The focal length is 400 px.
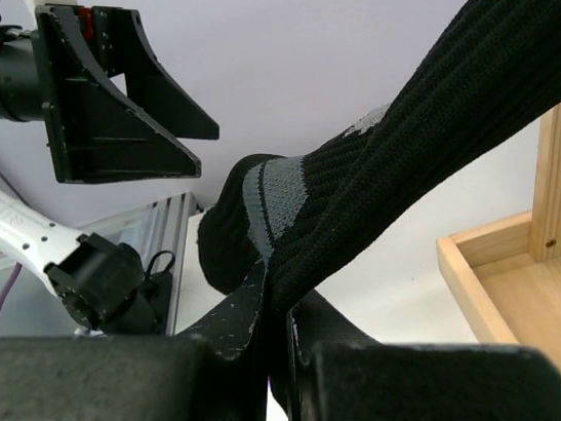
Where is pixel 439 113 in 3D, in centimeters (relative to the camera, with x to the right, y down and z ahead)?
(3.3, -2.0, 8.1)

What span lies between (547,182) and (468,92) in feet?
1.120

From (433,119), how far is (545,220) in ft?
1.234

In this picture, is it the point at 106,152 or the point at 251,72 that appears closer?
the point at 106,152

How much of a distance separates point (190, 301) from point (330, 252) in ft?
1.602

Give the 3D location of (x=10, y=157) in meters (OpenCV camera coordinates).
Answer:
(-0.467, -0.091, 0.696)

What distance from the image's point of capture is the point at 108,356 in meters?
0.034

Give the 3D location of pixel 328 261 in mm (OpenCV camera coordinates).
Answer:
(11, 12, 93)

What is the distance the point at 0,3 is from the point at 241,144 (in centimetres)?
40.8

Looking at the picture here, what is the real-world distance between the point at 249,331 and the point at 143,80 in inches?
11.90

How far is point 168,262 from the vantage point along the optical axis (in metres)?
0.624

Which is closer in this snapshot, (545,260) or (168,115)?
(168,115)

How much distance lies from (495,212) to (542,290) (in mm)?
127

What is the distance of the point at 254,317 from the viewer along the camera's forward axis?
0.289ft

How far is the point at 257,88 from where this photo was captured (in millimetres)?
662

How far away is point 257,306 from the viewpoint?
95 millimetres

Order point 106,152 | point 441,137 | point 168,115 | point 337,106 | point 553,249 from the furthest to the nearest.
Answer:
point 337,106, point 553,249, point 168,115, point 106,152, point 441,137

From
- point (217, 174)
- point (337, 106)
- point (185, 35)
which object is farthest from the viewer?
point (217, 174)

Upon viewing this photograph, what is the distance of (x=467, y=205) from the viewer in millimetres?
517

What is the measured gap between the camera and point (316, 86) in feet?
2.189

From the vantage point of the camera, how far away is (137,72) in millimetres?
329

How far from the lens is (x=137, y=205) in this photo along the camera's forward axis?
2.554 feet
